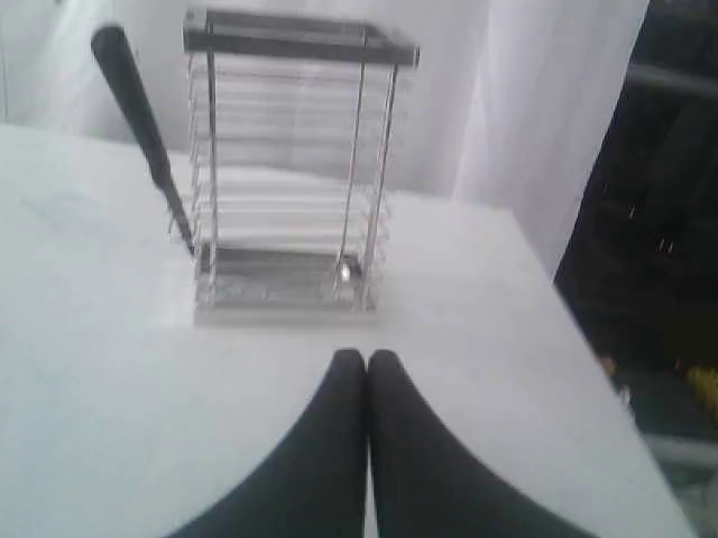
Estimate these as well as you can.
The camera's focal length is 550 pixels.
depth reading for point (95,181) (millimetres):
608
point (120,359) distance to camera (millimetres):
380
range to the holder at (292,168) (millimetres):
793
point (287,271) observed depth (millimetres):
521
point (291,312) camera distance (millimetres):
472
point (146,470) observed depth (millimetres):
309
